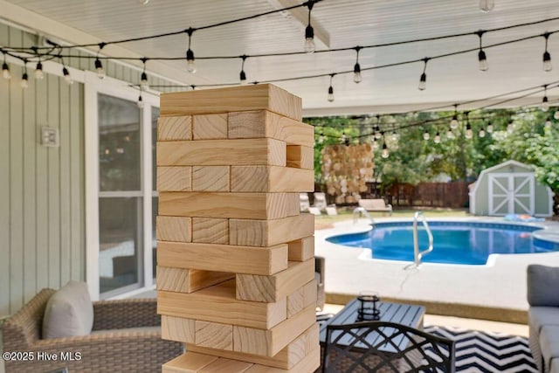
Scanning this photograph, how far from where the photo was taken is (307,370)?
34.8 inches

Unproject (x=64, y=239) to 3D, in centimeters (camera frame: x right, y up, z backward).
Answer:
(-168, -41, -375)

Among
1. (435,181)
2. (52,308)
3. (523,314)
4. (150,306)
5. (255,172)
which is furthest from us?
(435,181)

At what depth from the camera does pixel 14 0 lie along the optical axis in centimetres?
299

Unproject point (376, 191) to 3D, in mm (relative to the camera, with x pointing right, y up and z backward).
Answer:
(3609, -196, -17984)

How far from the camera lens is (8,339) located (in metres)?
2.29

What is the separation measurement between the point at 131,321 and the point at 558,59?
4.38 m

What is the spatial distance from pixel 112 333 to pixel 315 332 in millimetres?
1945

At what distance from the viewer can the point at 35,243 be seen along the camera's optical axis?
11.4 ft

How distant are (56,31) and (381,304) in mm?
3197

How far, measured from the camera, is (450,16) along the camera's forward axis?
3227 mm

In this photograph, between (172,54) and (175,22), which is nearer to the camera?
(175,22)

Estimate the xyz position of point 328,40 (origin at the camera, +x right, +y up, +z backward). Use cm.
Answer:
(38, 113, -373)

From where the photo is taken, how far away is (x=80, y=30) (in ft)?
11.8

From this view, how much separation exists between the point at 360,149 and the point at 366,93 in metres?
8.84

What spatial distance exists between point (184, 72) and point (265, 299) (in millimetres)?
4680

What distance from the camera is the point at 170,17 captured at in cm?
328

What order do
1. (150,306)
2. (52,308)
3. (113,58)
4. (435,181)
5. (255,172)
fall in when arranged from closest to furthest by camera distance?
1. (255,172)
2. (52,308)
3. (150,306)
4. (113,58)
5. (435,181)

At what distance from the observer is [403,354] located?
1954mm

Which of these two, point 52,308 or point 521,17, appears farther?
point 521,17

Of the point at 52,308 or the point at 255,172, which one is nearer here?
the point at 255,172

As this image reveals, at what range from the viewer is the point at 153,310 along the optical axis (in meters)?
3.17

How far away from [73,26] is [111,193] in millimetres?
1421
